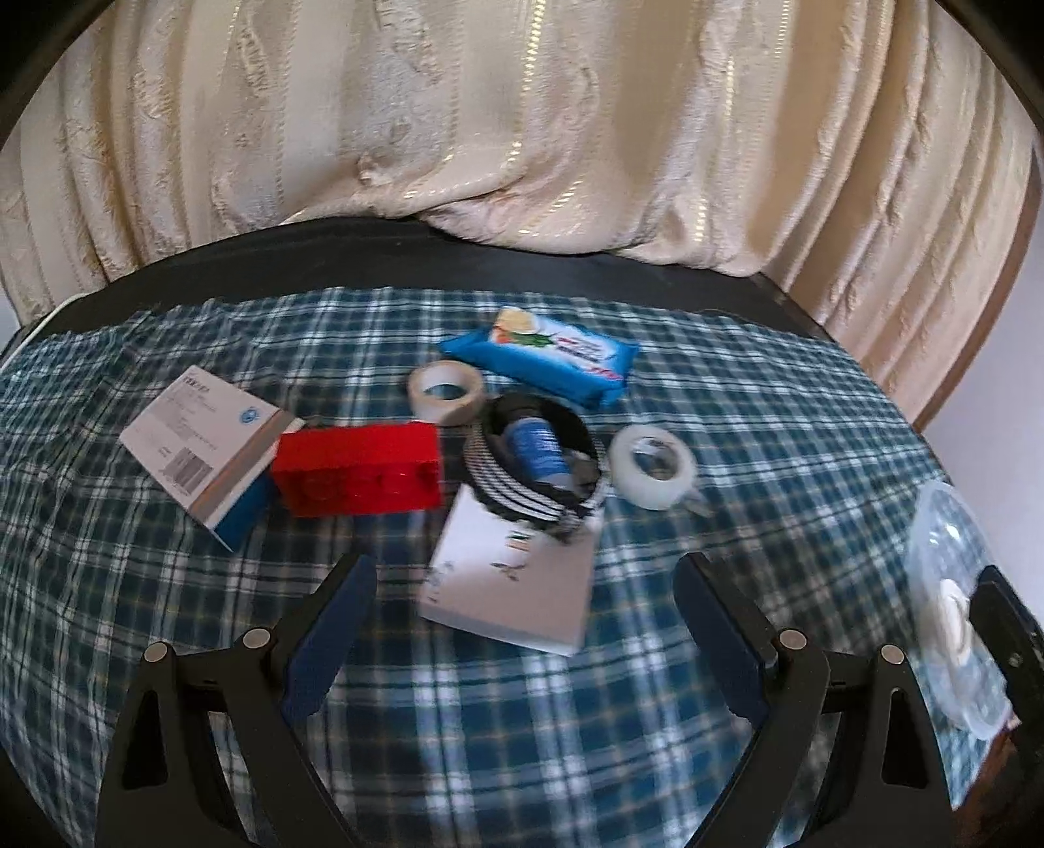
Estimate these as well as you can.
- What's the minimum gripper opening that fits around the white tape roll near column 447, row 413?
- 3.8 centimetres
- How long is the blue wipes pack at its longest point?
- 9.0 centimetres
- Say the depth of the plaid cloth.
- 10.4 centimetres
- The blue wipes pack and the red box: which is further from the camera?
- the blue wipes pack
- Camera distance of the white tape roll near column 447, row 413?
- 19.0 centimetres
